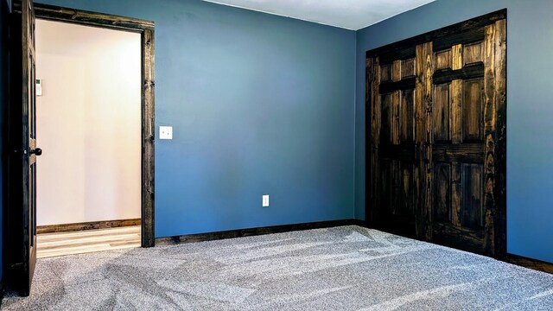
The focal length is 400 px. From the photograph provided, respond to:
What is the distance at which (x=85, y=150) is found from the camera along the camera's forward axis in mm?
4383

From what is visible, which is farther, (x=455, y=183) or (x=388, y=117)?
(x=388, y=117)

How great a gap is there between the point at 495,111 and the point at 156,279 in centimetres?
283

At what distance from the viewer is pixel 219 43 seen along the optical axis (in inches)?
148

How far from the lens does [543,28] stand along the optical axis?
9.42 feet

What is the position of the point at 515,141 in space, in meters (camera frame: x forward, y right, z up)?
(3.04, 1.82, 0.11)

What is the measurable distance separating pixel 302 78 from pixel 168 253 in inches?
87.3

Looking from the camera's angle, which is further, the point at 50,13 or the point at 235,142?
the point at 235,142

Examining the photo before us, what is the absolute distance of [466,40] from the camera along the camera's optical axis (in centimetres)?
339

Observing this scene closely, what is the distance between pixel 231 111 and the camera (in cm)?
384

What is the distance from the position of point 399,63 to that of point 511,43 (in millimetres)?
1125

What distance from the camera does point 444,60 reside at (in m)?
3.58

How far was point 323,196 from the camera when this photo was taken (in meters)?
4.38

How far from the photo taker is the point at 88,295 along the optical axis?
2316 millimetres

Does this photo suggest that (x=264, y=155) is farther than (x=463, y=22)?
Yes

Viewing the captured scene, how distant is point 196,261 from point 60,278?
36.2 inches

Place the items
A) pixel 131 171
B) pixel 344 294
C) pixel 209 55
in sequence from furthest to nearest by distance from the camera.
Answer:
pixel 131 171
pixel 209 55
pixel 344 294

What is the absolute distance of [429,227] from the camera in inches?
147

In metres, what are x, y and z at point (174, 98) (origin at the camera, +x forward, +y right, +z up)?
(3.58, -0.91, 0.52)

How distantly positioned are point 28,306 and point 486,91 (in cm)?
349

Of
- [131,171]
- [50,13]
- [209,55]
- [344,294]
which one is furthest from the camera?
[131,171]

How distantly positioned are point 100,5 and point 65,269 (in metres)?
2.09

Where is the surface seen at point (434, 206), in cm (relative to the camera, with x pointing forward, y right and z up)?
(371, 147, -48)
